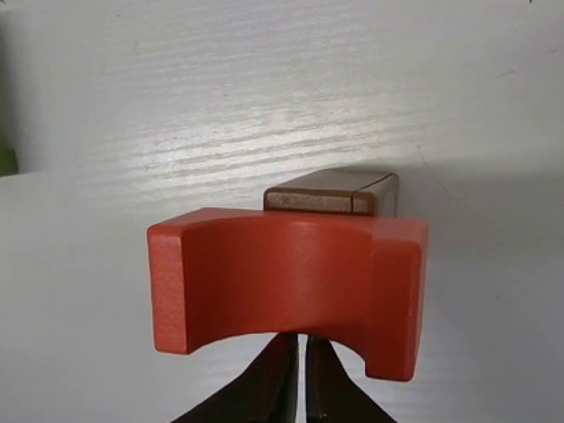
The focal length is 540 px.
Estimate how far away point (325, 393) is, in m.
0.098
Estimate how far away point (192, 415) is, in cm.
8.9
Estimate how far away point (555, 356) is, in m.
0.192
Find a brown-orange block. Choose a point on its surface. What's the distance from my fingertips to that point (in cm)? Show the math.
Where the fingertips would meet: at (301, 344), depth ≈ 14.9 cm
Brown-orange block: at (235, 272), depth ≈ 12.3 cm
Ahead = object depth - fingertip depth = 12.3 - 14.9 = -2.6 cm
Right of the fingertips ≈ -1.4 cm
Down from the fingertips ≈ -2.0 cm
Distance = sqrt(ahead^2 + right^2 + down^2) = sqrt((-2.6)^2 + (-1.4)^2 + (-2.0)^2) = 3.6 cm
